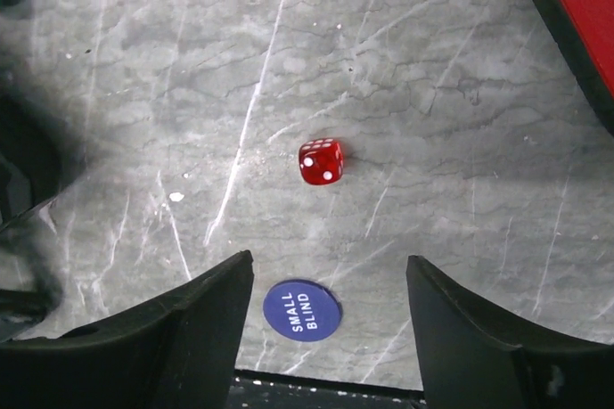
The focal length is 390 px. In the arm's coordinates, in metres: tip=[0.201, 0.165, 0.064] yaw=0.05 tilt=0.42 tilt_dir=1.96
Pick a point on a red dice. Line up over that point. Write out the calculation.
Red dice: at (321, 156)
Where the gripper would land: (348, 197)
Offset right in the picture: about -0.011 m
Offset up in the picture: about 0.028 m
Picture right, in the arm's axes = (cos(yaw), sin(yaw)) = (cos(0.05), sin(0.05)) = (0.999, 0.050)
Picture up, in the arm's axes = (-sin(yaw), cos(yaw)) = (-0.050, 0.999)
Move = offset right * picture right + offset up * picture up = -0.011 * (0.999, 0.050) + 0.028 * (-0.050, 0.999) = (-0.012, 0.027) m
Target = tip + move = (0.201, 0.165) + (-0.012, 0.027) = (0.189, 0.192) m
Length of the move = sqrt((-0.012)^2 + 0.027^2) = 0.030 m
Lined up before the move (within 0.02 m)? 0.030 >= 0.02, so no
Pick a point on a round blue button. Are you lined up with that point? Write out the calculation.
Round blue button: at (300, 305)
Where the gripper would land: (348, 197)
Offset right in the picture: about -0.029 m
Offset up in the picture: about -0.072 m
Picture right, in the arm's axes = (cos(yaw), sin(yaw)) = (cos(0.05), sin(0.05)) = (0.999, 0.050)
Picture up, in the arm's axes = (-sin(yaw), cos(yaw)) = (-0.050, 0.999)
Move = offset right * picture right + offset up * picture up = -0.029 * (0.999, 0.050) + (-0.072) * (-0.050, 0.999) = (-0.025, -0.073) m
Target = tip + move = (0.201, 0.165) + (-0.025, -0.073) = (0.176, 0.092) m
Length of the move = sqrt((-0.025)^2 + (-0.073)^2) = 0.077 m
Lined up (within 0.02 m)? 0.077 >= 0.02, so no
